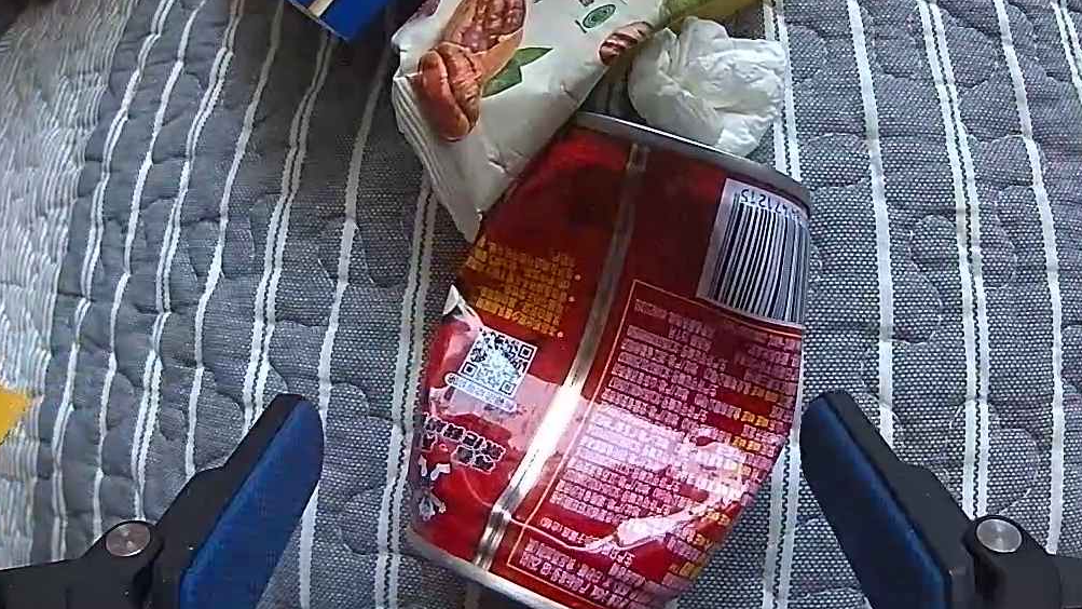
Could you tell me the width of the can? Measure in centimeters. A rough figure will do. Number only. 6
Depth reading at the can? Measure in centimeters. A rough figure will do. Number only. 11
